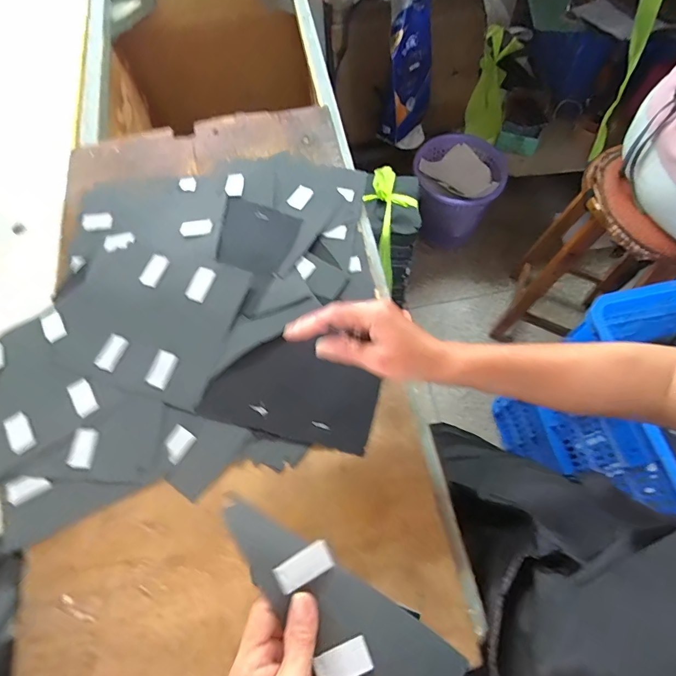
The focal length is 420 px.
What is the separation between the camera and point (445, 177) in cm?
138.1

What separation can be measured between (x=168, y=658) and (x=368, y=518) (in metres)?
0.208

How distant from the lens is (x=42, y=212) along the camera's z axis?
61.0 cm

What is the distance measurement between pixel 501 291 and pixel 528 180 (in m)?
0.386

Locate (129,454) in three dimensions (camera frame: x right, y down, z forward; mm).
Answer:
(-211, 119, 447)

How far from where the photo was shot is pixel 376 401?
46.3 centimetres

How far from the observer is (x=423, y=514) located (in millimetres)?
423

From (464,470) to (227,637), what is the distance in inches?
13.65

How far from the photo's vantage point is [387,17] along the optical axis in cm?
127.9

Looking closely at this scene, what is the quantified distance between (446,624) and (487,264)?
1225mm

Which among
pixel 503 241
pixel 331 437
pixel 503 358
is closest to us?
pixel 503 358

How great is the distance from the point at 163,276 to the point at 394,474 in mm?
346

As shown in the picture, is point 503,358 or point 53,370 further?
point 53,370

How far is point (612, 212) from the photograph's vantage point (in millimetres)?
753

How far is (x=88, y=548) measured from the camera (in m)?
0.420

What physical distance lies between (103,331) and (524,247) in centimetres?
130.6

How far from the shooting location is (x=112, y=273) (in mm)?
528

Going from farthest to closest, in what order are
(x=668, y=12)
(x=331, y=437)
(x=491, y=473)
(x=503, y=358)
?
1. (x=668, y=12)
2. (x=491, y=473)
3. (x=331, y=437)
4. (x=503, y=358)

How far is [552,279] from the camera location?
1.041 m

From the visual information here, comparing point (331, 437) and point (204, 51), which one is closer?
point (331, 437)

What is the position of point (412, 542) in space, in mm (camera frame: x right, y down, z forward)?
(74, 200, 414)

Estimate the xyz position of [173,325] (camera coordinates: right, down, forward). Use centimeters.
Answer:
(-18.3, -1.5, 48.3)

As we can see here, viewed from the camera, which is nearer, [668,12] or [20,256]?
[20,256]
